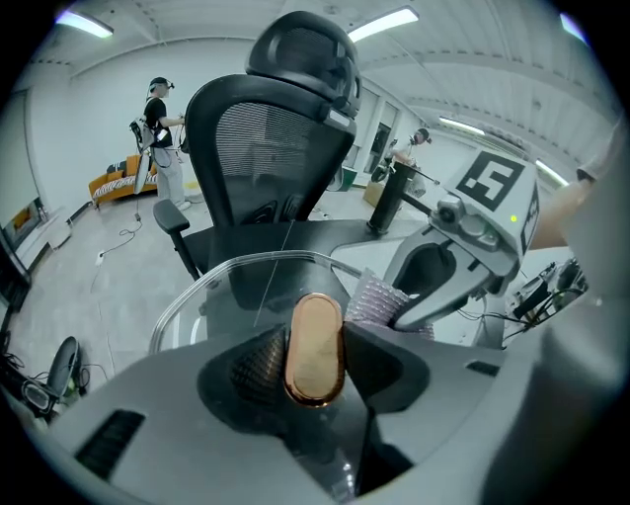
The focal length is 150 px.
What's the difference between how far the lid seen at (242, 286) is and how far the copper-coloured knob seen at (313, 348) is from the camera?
I'd say 0.095 m.
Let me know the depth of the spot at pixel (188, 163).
Close to 1.801 m.
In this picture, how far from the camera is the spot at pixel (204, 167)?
I'd say 0.173 m.
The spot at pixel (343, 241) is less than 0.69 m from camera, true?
Yes
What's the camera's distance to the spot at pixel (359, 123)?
The camera is 2.976 m from the spot at pixel (359, 123).
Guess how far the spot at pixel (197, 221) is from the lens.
1.522 m from the camera.
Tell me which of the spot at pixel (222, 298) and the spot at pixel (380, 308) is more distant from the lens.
The spot at pixel (222, 298).
